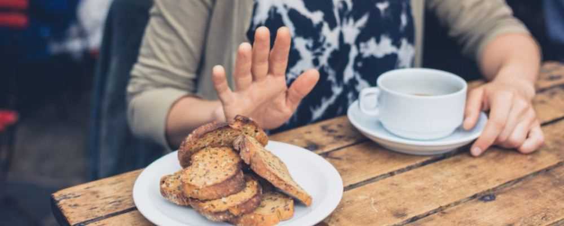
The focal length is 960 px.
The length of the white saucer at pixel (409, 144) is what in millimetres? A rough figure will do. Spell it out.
one hundred forty-eight millimetres
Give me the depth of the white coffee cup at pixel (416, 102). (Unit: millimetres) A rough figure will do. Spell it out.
one thousand one hundred eight millimetres
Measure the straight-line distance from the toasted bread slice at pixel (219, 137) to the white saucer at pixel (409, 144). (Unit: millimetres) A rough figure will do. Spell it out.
two hundred twenty-nine millimetres
